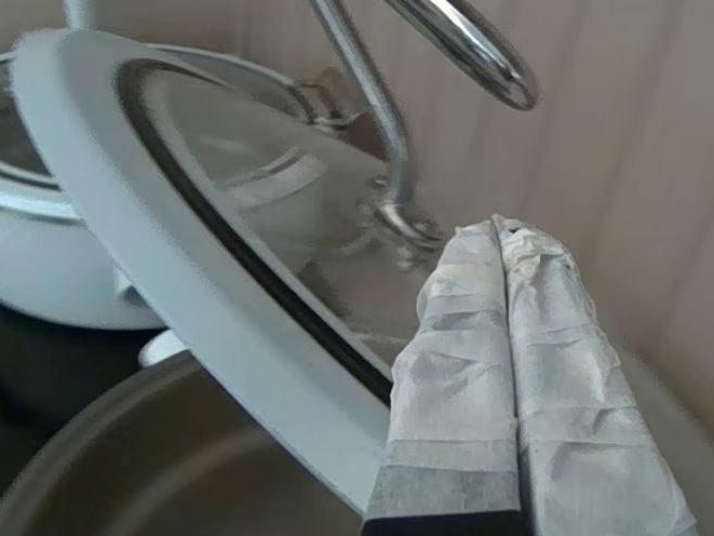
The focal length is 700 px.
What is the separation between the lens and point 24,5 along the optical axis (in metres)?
0.861

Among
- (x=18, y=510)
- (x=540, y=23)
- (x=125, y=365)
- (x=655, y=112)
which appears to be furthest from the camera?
(x=125, y=365)

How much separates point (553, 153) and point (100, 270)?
0.334 meters

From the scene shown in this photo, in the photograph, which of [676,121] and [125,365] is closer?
[676,121]

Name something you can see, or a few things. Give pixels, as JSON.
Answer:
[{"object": "handle", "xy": [400, 4]}]

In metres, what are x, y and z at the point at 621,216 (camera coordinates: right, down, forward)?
(0.169, -0.033, 0.422)

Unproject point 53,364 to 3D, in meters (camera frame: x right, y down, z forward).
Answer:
(-0.219, 0.071, 0.533)

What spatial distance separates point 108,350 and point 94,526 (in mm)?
215

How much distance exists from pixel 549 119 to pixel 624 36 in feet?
0.288

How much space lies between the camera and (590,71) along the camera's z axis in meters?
0.414

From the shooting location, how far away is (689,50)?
0.344 m

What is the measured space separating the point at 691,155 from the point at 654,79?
1.92 inches

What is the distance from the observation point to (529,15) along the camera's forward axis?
17.85 inches

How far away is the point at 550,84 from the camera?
44.9cm

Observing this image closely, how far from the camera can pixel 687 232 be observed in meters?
0.374

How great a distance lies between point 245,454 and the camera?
41.5 centimetres

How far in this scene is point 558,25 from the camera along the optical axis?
0.430 m
